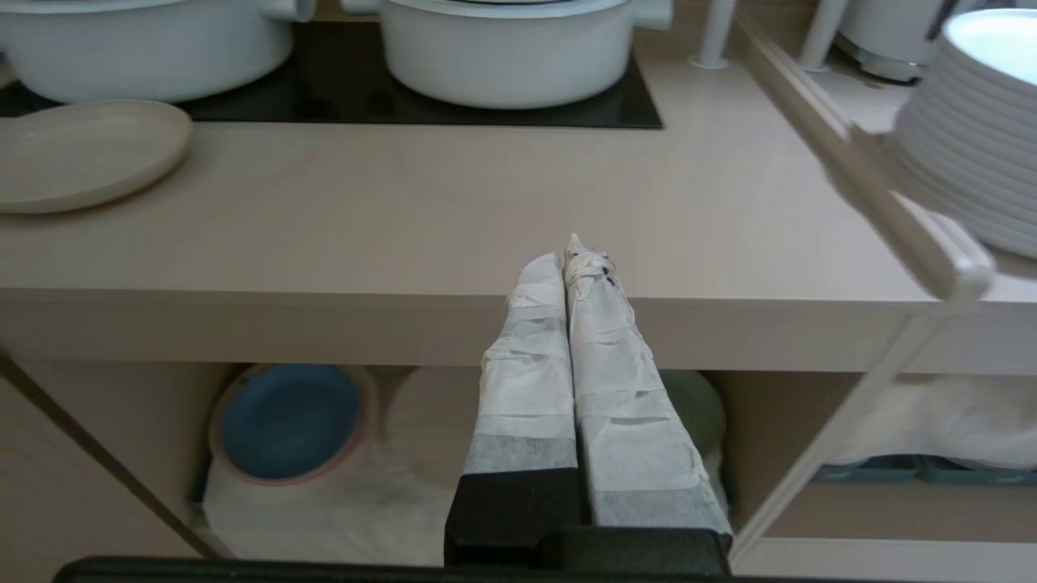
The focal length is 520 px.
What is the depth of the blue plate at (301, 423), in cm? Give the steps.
Physical size ≈ 19.4 cm
Edge pixels: (222, 423), (360, 423)
Size in the image = 360 − 222 = 138 px
Distance = focal length × physical size / size in the image = 520 × 19.4 / 138 = 73.1 cm
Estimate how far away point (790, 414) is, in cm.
58.6
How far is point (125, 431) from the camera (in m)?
0.59
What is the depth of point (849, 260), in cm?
41.7
